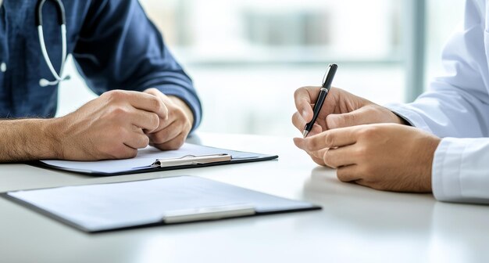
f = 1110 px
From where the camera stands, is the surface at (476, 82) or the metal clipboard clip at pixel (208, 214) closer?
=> The metal clipboard clip at pixel (208, 214).
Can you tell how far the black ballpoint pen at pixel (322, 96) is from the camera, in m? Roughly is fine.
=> Approximately 1.50m.
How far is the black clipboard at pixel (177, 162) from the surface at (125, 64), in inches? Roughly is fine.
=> Approximately 26in.
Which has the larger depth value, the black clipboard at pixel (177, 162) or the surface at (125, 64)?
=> The surface at (125, 64).
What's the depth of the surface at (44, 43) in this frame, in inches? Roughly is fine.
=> Approximately 77in.
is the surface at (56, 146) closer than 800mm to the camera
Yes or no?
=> No.
